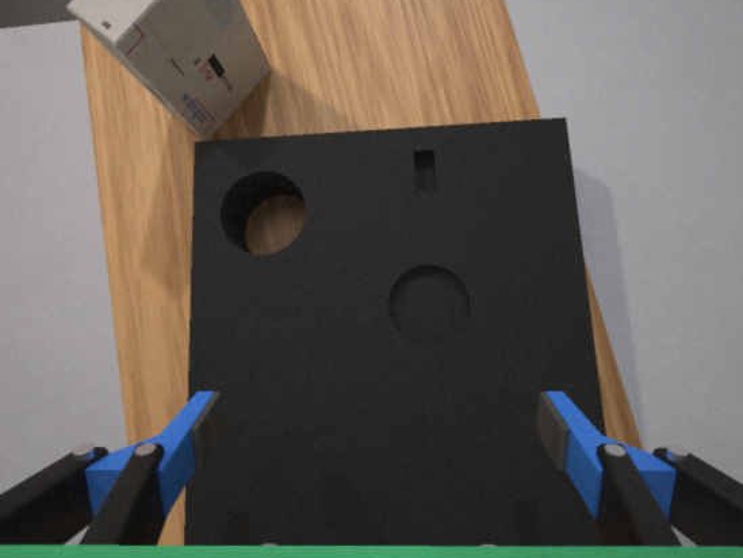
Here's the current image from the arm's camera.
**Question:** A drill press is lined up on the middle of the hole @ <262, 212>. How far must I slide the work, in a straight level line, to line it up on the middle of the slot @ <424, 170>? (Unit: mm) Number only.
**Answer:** 72

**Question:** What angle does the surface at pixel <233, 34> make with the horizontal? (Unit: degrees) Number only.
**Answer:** 90

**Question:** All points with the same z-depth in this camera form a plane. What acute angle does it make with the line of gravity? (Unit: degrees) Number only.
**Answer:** 81

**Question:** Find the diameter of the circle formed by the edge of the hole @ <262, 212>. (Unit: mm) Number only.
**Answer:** 37

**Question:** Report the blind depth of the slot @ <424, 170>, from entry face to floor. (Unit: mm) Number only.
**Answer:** 6

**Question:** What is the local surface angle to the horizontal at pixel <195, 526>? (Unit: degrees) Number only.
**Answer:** 0

